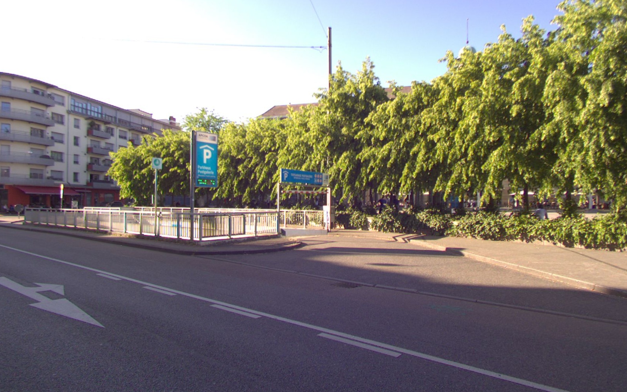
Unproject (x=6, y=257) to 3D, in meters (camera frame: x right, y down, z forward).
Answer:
(-8.62, 1.70, 10.52)

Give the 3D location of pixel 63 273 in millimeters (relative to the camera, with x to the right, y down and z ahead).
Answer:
(-5301, 1594, 8000)

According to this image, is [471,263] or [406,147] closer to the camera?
[471,263]

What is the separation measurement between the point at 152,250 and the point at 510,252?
11.3m

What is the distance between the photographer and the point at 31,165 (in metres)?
51.4

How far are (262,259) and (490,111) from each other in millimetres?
8846

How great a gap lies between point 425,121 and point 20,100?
56318 mm

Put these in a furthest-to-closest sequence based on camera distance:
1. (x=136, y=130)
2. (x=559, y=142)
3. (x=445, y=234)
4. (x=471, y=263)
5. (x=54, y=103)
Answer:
(x=136, y=130) > (x=54, y=103) > (x=445, y=234) > (x=559, y=142) > (x=471, y=263)

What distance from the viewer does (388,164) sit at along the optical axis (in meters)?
17.6

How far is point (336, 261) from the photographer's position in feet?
35.6

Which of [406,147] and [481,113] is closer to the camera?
[481,113]

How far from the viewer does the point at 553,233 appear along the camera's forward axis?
13.0 meters

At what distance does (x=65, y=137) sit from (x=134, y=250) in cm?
5608

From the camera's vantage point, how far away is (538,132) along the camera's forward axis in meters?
12.6

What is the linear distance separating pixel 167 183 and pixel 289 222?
14.2 meters

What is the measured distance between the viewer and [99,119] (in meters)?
65.3

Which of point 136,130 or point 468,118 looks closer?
point 468,118

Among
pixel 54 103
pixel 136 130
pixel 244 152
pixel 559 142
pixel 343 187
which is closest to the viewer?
pixel 559 142

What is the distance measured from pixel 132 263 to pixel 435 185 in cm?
1188

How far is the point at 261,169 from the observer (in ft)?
88.0

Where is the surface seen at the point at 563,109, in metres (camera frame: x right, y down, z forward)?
(6.92, -2.32, 11.22)

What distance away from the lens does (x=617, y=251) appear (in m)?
11.8

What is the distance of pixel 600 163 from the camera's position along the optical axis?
1167 centimetres
